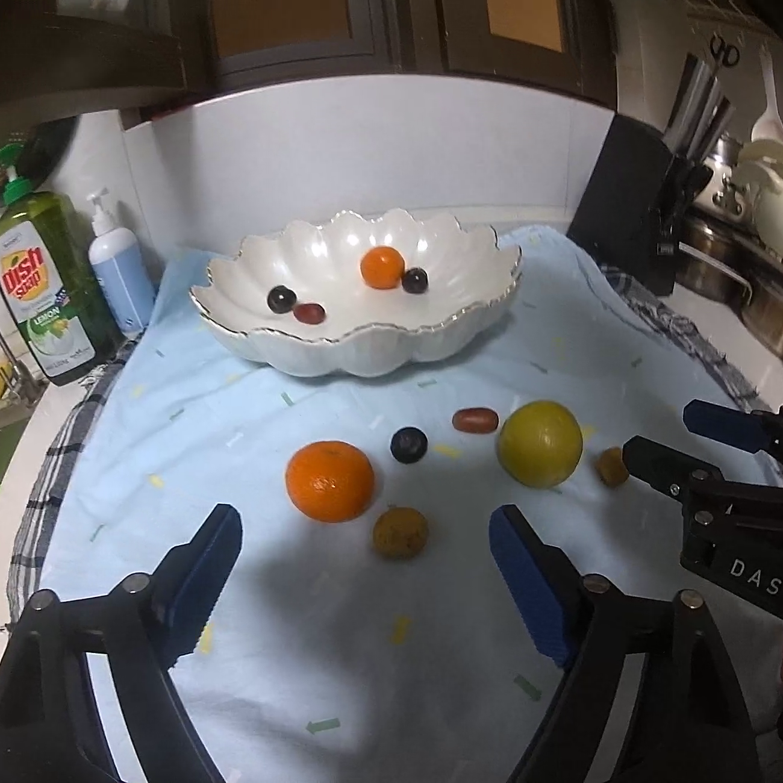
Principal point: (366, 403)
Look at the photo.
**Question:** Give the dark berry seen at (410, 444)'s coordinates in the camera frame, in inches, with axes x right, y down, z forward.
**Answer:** (1.1, 0.8, 8.5)

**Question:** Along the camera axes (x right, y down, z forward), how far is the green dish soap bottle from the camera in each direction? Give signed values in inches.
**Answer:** (-13.3, -3.5, 11.4)

